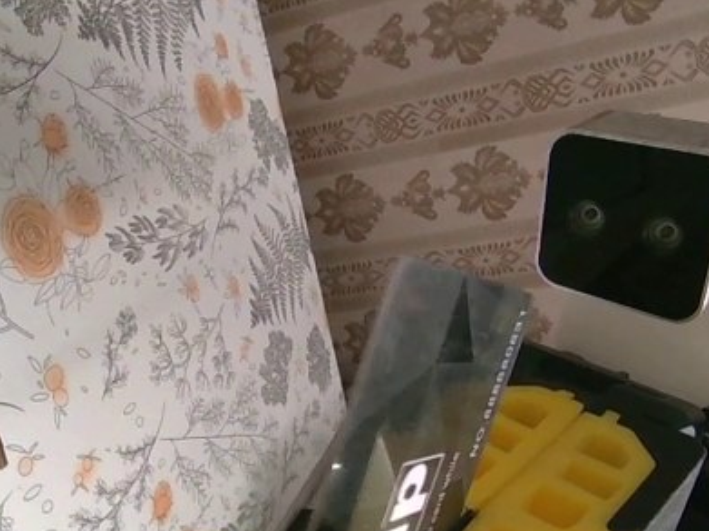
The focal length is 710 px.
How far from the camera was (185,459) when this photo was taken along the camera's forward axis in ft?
1.327

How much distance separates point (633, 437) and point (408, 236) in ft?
1.794

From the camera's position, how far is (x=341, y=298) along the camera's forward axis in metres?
0.730

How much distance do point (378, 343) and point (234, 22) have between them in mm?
521

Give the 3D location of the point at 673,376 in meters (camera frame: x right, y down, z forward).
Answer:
(0.082, 0.029, 0.188)

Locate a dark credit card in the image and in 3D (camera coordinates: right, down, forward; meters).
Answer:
[414,408], at (0.008, 0.019, 0.096)

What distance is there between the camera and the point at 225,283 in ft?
1.588

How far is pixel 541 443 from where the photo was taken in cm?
15.1

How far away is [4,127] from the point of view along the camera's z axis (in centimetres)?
30.7

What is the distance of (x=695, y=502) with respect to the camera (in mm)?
178

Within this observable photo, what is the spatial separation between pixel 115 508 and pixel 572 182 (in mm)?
274

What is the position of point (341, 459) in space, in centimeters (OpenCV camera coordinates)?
(-0.2, 2.5, 8.8)

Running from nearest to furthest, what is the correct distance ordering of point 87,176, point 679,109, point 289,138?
point 87,176, point 679,109, point 289,138

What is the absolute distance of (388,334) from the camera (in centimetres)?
8.9

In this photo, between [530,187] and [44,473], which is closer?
[44,473]

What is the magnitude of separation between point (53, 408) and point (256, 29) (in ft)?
1.292

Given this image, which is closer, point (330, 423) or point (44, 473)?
point (44, 473)

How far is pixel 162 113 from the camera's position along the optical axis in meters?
0.437
